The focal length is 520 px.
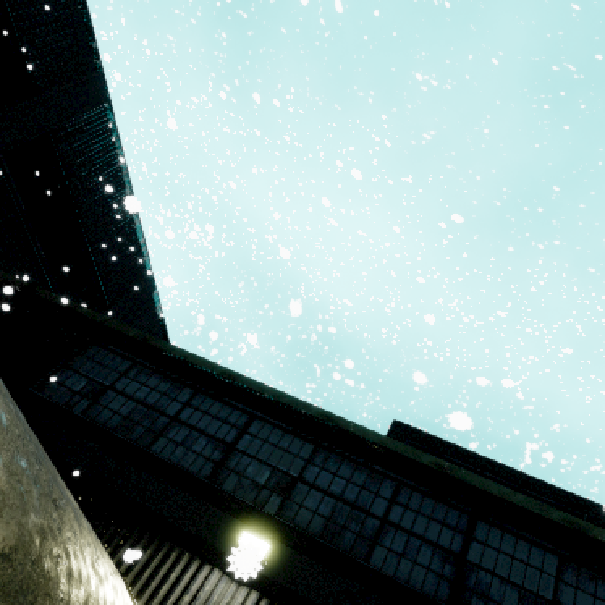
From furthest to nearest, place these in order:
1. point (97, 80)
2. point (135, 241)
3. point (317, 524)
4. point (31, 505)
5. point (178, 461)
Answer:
point (135, 241) → point (97, 80) → point (178, 461) → point (317, 524) → point (31, 505)

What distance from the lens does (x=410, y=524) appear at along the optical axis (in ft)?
24.8

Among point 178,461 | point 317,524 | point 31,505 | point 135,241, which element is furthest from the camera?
point 135,241

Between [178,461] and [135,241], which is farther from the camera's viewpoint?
[135,241]

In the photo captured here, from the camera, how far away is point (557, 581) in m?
6.95

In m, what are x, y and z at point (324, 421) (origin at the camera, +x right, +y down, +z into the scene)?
(0.39, 2.02, 8.63)

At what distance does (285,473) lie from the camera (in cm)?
818

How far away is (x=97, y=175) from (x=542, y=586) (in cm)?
1716

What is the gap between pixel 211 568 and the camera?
22.9 feet

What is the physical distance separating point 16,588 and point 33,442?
2.26 ft

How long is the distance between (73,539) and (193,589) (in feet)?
15.4

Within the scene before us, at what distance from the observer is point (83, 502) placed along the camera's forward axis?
7.68 m

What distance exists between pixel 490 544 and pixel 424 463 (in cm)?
143

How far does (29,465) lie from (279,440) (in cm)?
649

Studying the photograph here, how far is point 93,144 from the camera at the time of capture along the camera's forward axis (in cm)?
1739

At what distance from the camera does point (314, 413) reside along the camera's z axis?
343 inches

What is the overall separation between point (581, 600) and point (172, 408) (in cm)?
682

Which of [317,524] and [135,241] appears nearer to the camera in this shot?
[317,524]

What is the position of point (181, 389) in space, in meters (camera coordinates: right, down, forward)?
(-2.17, 1.60, 9.44)

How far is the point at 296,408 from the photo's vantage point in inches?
346

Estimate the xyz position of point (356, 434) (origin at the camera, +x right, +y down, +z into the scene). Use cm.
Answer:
(91, 218, 841)

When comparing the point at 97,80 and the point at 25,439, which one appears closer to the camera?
the point at 25,439

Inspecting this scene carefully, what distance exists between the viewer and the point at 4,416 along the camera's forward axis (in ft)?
7.27
